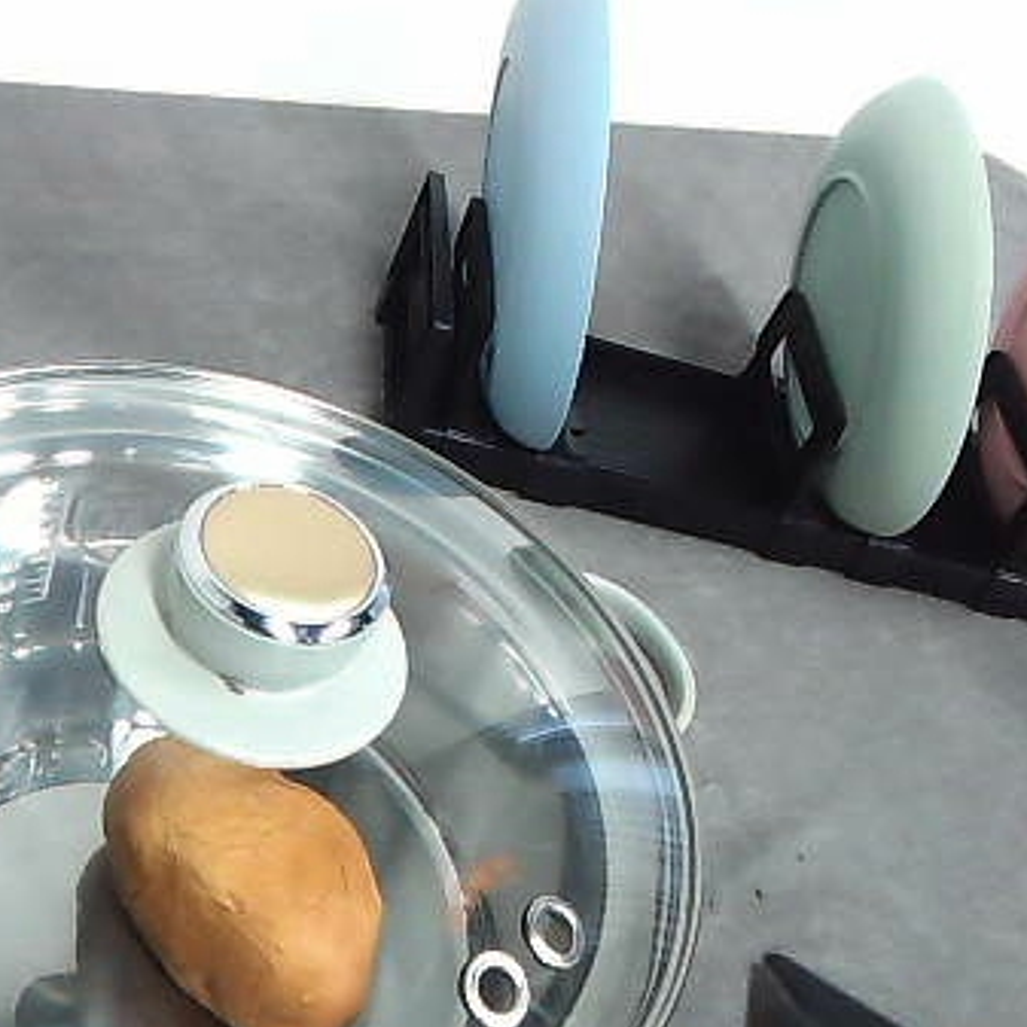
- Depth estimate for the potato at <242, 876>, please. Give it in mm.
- ~352mm
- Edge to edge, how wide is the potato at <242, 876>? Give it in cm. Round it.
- ~9cm
